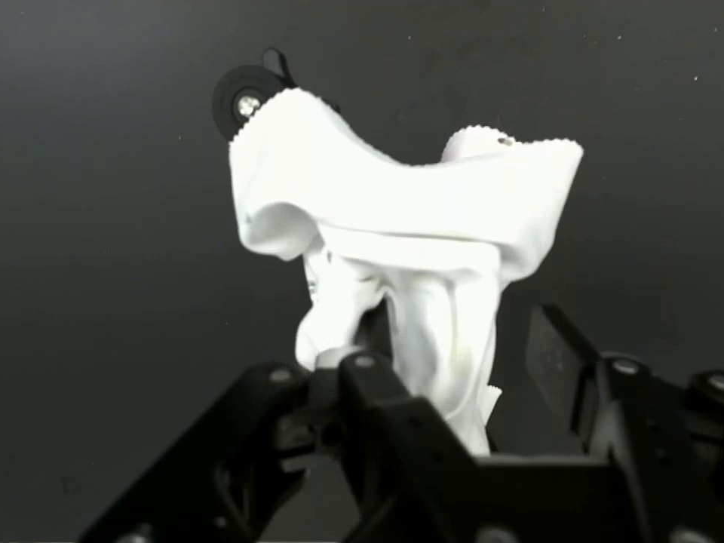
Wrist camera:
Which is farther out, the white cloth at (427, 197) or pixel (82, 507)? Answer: pixel (82, 507)
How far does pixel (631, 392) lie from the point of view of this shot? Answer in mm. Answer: 113 mm
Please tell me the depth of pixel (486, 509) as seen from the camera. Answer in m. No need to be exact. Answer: 0.07 m
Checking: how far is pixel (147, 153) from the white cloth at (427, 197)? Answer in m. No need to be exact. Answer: 0.34 m
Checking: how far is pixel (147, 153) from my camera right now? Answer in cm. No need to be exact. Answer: 42 cm
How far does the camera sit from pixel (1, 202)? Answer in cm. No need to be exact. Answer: 45 cm
